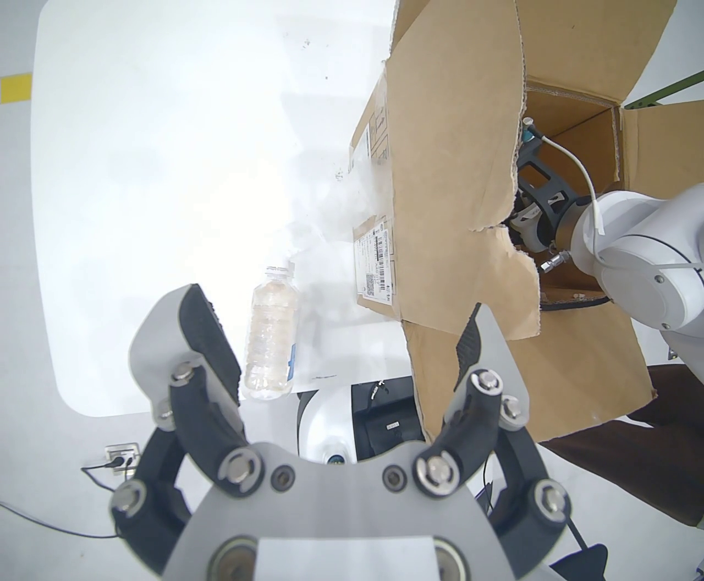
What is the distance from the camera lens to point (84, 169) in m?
0.313

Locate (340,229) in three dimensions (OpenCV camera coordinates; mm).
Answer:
(-3, -94, 389)

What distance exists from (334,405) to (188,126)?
26.79 inches

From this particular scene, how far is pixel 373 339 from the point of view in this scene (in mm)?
410

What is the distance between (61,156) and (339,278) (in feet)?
1.302

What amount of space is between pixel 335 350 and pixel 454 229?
285mm

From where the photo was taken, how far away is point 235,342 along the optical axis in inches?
14.33

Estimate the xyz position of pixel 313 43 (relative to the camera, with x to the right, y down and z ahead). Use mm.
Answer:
(-41, -358, 358)

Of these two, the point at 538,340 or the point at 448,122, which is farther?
the point at 538,340

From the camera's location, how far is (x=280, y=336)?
1.093 ft

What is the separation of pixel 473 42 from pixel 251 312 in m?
0.325

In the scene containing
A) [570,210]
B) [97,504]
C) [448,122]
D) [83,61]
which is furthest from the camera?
[97,504]

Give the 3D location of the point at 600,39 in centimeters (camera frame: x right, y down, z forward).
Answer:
(24.2, -23.7, 20.7)

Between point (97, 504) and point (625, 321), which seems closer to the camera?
point (625, 321)

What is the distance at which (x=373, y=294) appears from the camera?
0.943 feet

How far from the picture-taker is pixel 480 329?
10.8cm

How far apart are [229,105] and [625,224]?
461mm

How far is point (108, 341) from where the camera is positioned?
0.333 metres

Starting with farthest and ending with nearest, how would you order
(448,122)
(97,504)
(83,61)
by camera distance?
(97,504)
(83,61)
(448,122)

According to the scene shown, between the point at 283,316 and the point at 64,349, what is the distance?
295 mm

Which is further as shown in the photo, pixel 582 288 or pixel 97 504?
pixel 97 504

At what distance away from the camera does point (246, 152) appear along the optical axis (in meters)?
0.354

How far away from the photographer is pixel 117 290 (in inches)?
13.09
